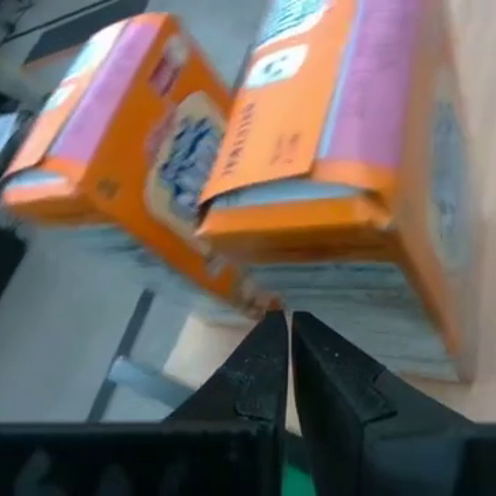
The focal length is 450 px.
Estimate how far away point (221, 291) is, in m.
0.169
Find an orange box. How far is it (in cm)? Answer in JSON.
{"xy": [108, 172], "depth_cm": 12.7}
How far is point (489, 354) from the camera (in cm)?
15.9
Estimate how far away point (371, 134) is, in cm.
7.7
